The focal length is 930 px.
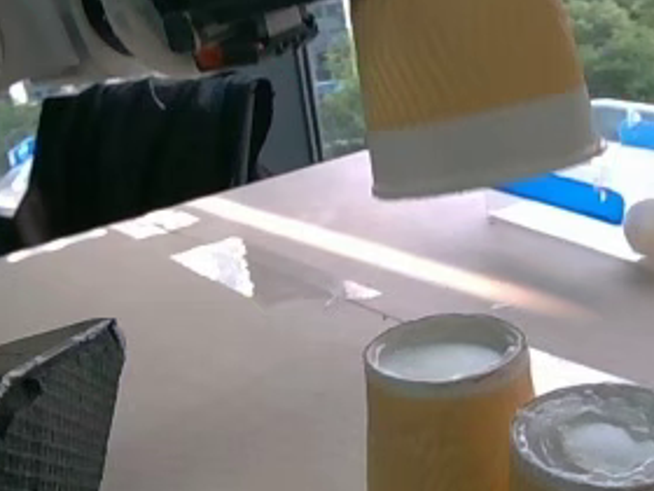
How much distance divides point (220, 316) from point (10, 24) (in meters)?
0.283

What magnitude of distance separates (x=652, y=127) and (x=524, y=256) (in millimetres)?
181

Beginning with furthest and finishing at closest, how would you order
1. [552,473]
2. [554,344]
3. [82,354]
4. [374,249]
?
[374,249]
[554,344]
[552,473]
[82,354]

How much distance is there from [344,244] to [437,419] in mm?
398

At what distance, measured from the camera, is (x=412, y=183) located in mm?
268

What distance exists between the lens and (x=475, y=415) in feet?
0.930

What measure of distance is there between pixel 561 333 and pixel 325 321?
0.144m

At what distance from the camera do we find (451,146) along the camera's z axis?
0.263m

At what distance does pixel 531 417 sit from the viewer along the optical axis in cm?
25.7

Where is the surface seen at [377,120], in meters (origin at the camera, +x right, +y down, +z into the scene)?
(0.015, -0.037, 0.273)

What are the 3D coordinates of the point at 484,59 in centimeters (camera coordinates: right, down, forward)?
(4.4, -5.2, 25.8)

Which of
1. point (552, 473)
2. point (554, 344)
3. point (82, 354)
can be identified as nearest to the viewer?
point (82, 354)

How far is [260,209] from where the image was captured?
0.812 meters

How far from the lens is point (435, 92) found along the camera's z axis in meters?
0.262

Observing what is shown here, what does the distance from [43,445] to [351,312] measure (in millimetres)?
484

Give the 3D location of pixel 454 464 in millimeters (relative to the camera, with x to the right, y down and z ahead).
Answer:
(40, 68, 287)

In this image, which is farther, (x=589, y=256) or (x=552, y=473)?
(x=589, y=256)

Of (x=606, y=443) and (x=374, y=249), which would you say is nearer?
(x=606, y=443)

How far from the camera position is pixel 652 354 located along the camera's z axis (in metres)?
0.444

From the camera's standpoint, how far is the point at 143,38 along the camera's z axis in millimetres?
309

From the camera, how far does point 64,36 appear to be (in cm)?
33.7

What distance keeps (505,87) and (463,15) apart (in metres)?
0.023

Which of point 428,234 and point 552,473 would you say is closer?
point 552,473
